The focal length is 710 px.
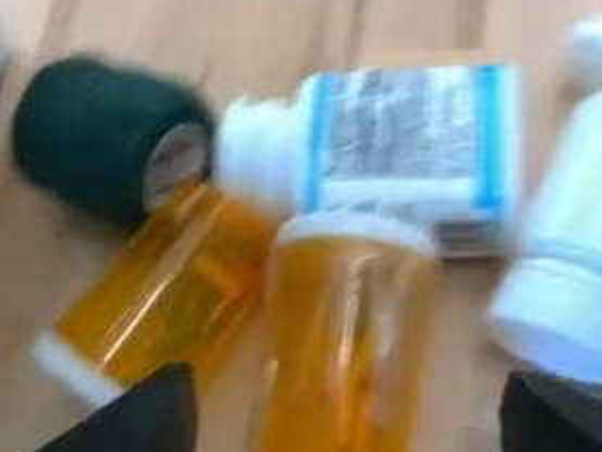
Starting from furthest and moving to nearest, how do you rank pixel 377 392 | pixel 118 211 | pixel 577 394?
pixel 118 211 > pixel 377 392 > pixel 577 394

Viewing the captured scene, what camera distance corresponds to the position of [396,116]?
22.0 cm

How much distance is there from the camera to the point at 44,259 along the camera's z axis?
25.9 cm

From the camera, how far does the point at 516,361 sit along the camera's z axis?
0.215m

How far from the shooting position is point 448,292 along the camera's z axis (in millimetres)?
228

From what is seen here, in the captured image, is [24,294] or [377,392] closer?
[377,392]

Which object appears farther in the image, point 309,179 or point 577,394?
point 309,179

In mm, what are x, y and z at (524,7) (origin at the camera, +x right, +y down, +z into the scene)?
(86, -83, 277)

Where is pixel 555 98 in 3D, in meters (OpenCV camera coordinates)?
(0.090, -0.045, 0.256)

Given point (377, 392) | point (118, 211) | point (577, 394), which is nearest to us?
point (577, 394)

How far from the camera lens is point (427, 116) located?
218 millimetres

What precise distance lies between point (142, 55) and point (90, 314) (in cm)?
13.3

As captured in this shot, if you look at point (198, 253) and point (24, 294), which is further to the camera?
point (24, 294)

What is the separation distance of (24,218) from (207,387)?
10.5 centimetres

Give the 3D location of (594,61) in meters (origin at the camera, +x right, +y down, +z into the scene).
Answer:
(0.095, -0.053, 0.235)

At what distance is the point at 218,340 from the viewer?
0.208 metres

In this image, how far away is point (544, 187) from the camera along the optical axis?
0.206m

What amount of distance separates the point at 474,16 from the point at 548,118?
0.180ft

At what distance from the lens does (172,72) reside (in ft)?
0.952

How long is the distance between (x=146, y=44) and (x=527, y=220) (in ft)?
0.585

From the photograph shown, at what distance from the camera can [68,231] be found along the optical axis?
263 mm

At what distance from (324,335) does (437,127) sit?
0.072m

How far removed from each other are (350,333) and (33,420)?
0.116 metres
